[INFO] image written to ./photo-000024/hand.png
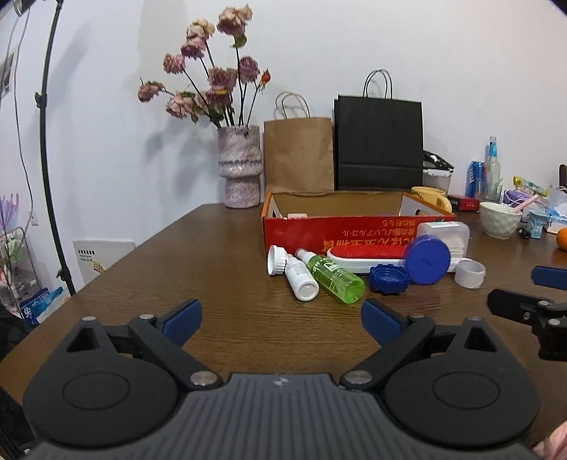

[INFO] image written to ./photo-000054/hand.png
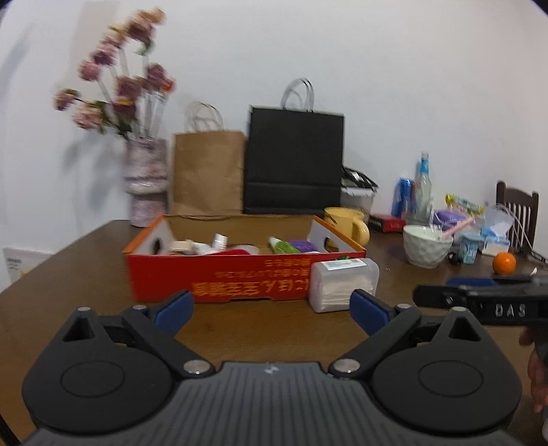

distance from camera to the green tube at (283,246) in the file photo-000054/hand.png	48.3cm
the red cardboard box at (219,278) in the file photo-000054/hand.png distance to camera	31.0cm
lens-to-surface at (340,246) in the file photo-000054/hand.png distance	42.0cm
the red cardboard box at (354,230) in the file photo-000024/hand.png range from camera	38.3cm
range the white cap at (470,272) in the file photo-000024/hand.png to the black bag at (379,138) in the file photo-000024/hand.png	49.0cm
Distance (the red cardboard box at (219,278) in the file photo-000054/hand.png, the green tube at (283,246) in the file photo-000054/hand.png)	19.4cm
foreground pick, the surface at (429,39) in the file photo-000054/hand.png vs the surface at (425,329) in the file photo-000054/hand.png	the surface at (425,329) in the file photo-000054/hand.png
